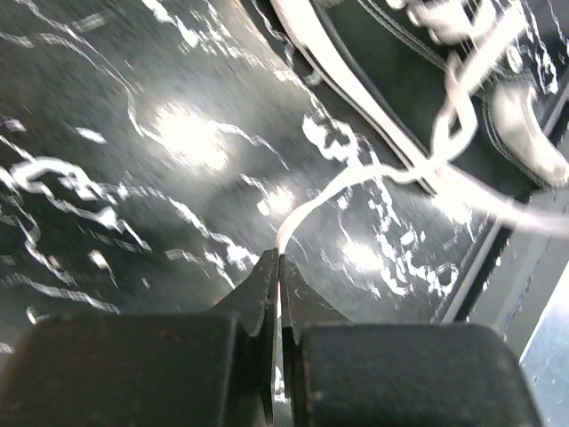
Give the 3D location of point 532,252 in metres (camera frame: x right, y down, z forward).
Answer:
(0.254, 0.036, 0.352)

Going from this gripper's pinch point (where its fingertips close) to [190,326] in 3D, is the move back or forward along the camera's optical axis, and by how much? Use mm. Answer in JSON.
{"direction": "back", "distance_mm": 116}

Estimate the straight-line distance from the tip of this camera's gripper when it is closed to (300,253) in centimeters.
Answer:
7.5

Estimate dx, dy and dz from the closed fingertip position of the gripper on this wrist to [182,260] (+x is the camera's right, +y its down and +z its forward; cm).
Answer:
(-5.4, 0.4, 3.9)

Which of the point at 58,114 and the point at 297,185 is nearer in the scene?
the point at 58,114

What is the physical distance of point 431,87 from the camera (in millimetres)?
201

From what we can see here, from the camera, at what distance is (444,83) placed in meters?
0.202

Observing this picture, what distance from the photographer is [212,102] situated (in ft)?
0.593

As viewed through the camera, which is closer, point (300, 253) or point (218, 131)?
point (218, 131)

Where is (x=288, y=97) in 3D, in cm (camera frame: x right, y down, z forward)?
(0.2, -6.9, 20.0)

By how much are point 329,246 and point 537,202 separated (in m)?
0.248

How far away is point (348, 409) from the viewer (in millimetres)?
29

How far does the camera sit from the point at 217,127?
184 mm

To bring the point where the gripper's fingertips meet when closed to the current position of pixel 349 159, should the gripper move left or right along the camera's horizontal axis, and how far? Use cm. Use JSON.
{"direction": "right", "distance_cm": 4.4}

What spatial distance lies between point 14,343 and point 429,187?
26.5 cm

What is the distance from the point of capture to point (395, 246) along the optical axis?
0.262 metres

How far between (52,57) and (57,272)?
0.096m

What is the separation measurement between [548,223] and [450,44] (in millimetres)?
273

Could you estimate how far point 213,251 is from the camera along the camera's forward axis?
7.71 inches

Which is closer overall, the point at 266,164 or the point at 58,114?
the point at 58,114

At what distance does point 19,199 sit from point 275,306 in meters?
0.132

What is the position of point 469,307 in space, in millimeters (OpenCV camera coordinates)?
(173, 85, 323)

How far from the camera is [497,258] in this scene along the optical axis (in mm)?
330

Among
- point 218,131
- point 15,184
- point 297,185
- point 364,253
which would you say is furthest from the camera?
point 364,253

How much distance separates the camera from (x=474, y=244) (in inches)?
12.17

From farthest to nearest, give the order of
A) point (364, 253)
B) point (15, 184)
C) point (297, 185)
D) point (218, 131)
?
point (364, 253) → point (297, 185) → point (218, 131) → point (15, 184)

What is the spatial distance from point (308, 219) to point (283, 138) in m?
0.054
